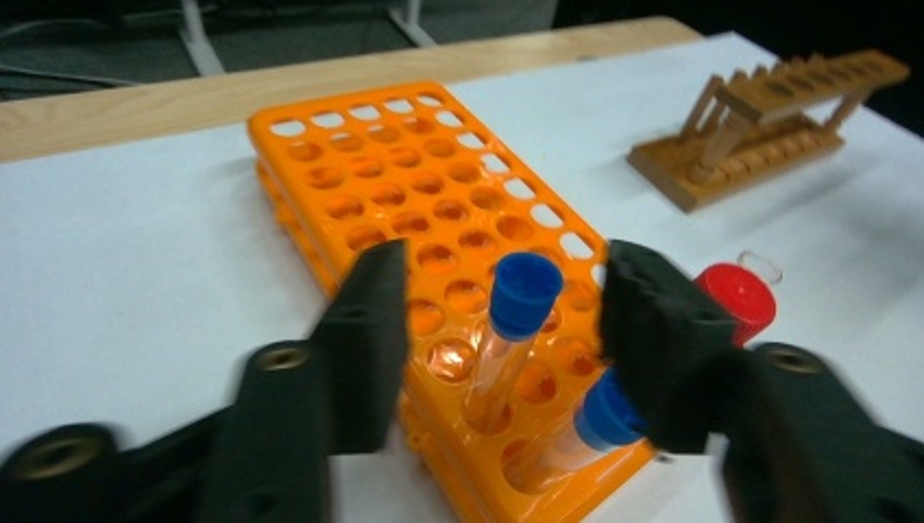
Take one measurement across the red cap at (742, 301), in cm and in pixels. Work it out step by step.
Physical size ≈ 1.9 cm
Edge pixels: (719, 265), (760, 329)
Apparent size = √((760 − 719)² + (329 − 265)²) = 76 px
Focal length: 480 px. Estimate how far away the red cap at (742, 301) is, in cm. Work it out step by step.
Depth = focal length × physical size / apparent size = 480 × 1.9 / 76 = 12.0 cm
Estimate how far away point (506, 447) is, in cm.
15.9
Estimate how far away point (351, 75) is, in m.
0.42
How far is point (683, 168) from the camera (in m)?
0.36
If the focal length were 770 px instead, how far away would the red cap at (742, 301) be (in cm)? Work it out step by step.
Depth = focal length × physical size / apparent size = 770 × 1.9 / 76 = 19.2 cm
